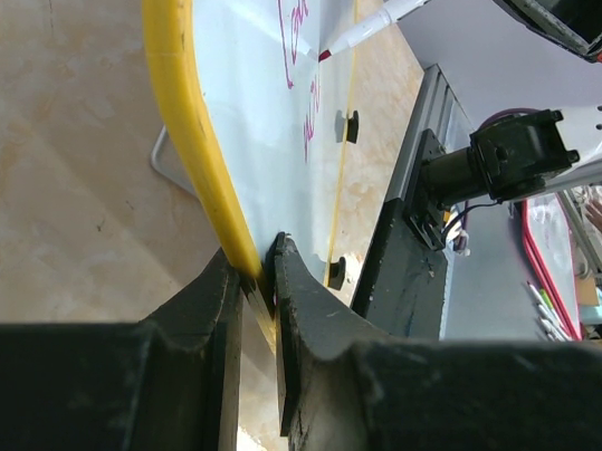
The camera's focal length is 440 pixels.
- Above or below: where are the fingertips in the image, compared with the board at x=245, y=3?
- The fingertips appear below the board at x=245, y=3 in the image.
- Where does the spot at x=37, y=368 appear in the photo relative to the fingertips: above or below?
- In the photo, the spot at x=37, y=368 is below the fingertips.
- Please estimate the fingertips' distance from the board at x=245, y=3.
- Distance is 8.2 cm.
